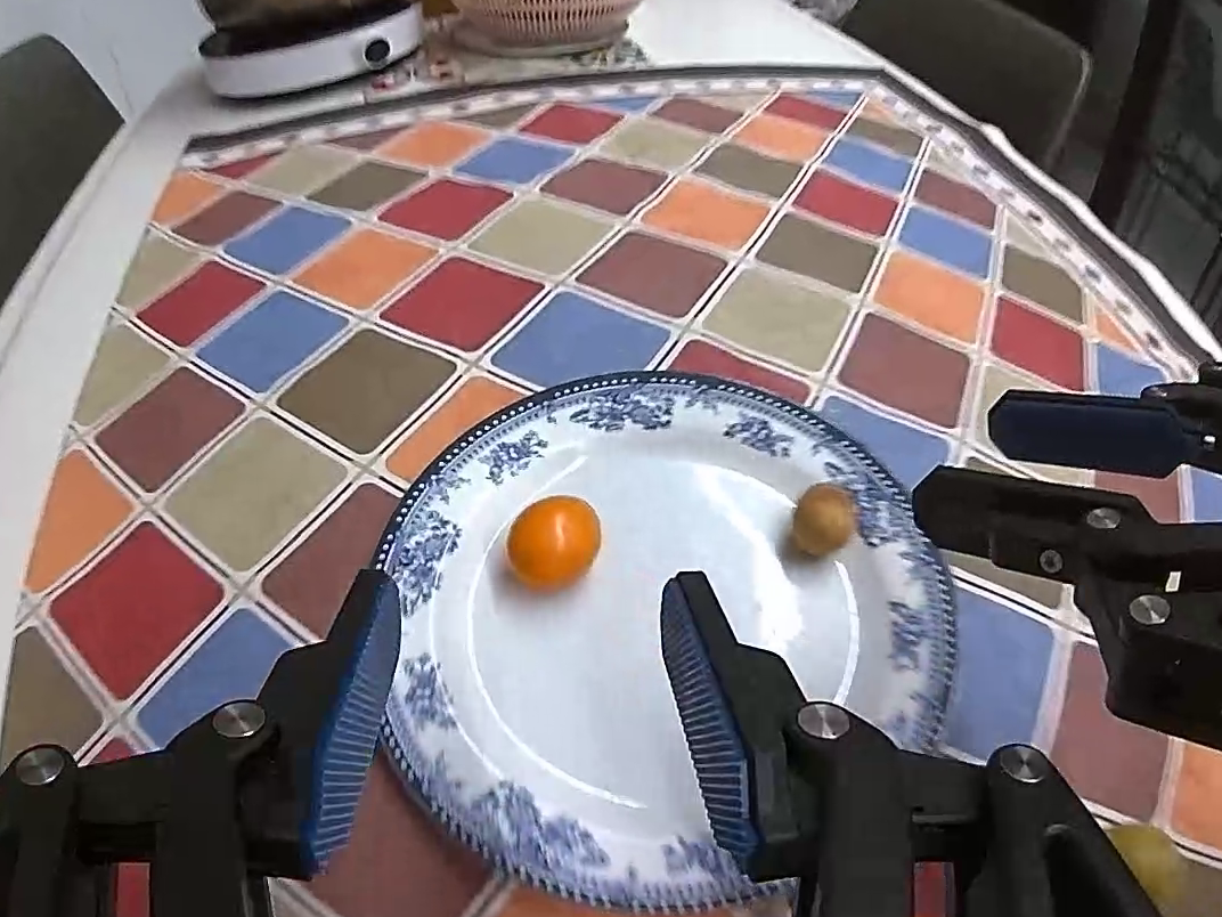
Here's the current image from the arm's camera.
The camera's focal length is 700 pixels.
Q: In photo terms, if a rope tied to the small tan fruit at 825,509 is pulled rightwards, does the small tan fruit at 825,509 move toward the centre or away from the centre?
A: away from the centre
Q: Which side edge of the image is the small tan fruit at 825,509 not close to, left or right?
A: left
